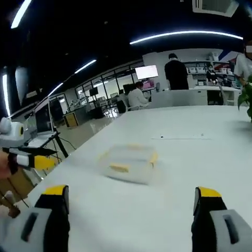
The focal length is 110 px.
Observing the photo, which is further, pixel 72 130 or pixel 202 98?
pixel 72 130

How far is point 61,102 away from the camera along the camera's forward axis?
5.515m

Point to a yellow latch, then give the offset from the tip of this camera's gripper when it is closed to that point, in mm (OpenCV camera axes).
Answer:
[118, 167], offset (-37, 55, 181)

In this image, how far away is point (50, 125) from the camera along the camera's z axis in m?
0.585

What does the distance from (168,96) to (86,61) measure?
14.743 feet

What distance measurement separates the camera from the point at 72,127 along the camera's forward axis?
15.690 feet

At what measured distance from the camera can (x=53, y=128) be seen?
1.959ft

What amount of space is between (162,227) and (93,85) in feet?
21.033

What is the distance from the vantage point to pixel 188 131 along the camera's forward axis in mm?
503

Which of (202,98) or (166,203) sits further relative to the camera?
(202,98)

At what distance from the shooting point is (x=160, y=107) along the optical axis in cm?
109.2

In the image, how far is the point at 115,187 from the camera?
0.310 meters

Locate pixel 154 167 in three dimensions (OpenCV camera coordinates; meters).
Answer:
(0.097, 0.141, 0.348)

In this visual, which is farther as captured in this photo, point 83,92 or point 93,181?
point 83,92

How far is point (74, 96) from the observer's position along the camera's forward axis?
586.3cm

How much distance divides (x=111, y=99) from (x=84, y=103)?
1429 mm

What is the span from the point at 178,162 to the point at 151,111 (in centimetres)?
73.2

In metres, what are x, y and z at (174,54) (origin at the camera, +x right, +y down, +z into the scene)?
(1.040, -1.586, 1.879)
